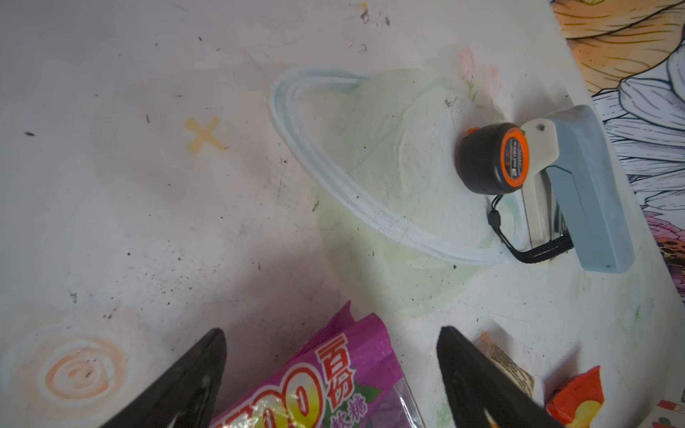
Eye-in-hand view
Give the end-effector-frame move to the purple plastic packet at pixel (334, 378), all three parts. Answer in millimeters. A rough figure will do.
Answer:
Right: 1 millimeter, down: 37 millimeters, forward: 9 millimeters.
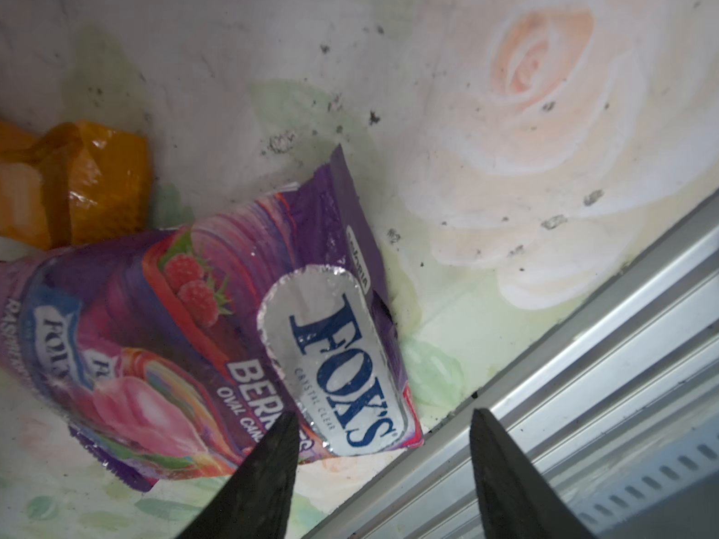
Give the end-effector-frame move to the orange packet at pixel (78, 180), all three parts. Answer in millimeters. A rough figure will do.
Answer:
Left: 98 millimeters, up: 63 millimeters, forward: 38 millimeters.
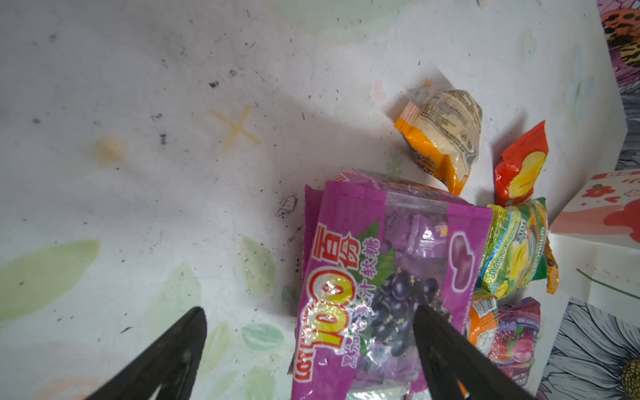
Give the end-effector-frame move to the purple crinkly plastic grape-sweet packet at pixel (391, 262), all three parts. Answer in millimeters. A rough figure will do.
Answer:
Right: 45 millimeters, up: 0 millimeters, forward: 32 millimeters.
